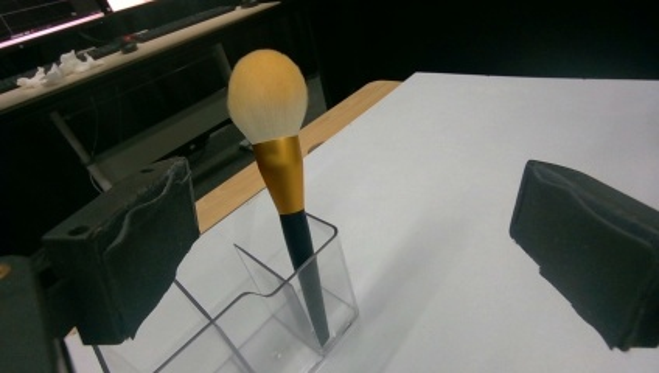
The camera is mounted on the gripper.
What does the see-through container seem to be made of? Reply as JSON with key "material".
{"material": "clear plastic"}

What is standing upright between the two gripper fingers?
a makeup brush

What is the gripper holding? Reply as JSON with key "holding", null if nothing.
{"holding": null}

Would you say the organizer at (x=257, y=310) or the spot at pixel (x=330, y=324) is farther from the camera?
Depth comparison of the organizer at (x=257, y=310) and the spot at pixel (x=330, y=324): the farther is the spot at pixel (x=330, y=324).

